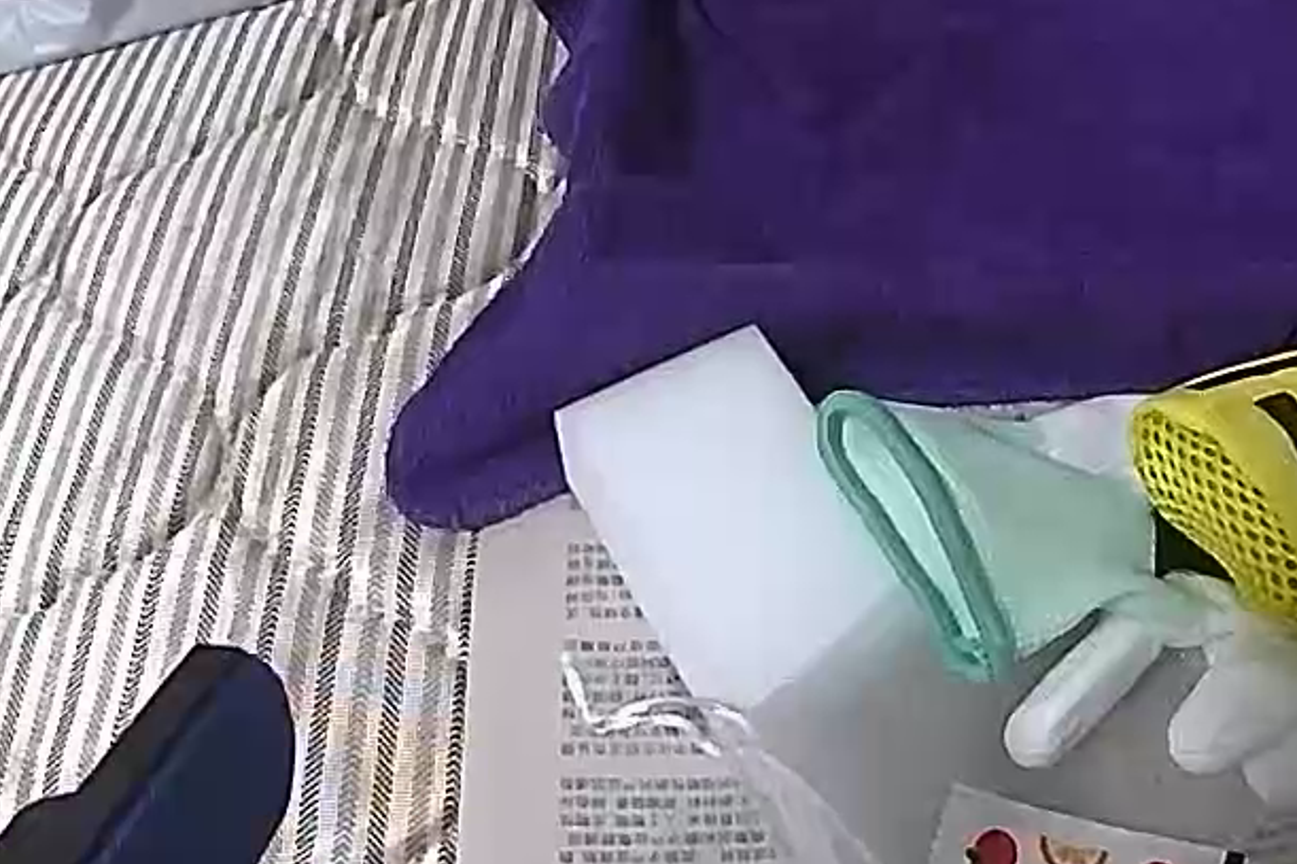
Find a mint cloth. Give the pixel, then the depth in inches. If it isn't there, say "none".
(x=971, y=523), 9.4 inches
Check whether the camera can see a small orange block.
No
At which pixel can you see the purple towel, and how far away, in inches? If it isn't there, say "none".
(x=1119, y=109), 15.0 inches
